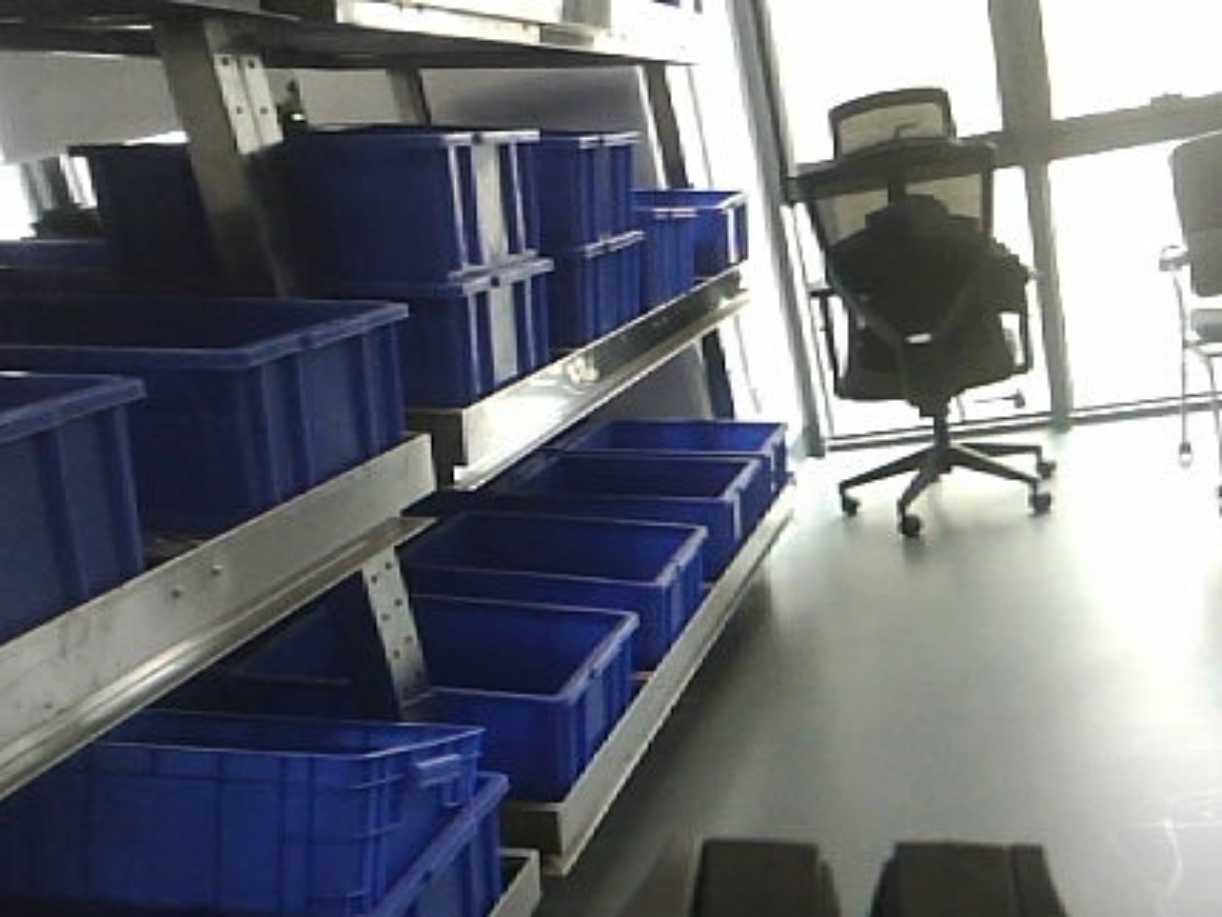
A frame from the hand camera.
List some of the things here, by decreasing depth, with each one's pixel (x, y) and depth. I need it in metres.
black office chair: [923, 307], 3.523 m
blue plastic crate: [766, 441], 3.255 m
blue plastic crate: [720, 244], 3.000 m
blue plastic crate: [743, 481], 2.948 m
blue plastic crate: [669, 232], 2.594 m
blue plastic crate: [652, 572], 2.567 m
blue plastic crate: [598, 287], 2.200 m
blue plastic crate: [546, 687], 2.163 m
blue plastic crate: [575, 187], 2.069 m
blue plastic crate: [472, 335], 1.737 m
blue plastic crate: [152, 212], 1.665 m
blue plastic crate: [375, 201], 1.648 m

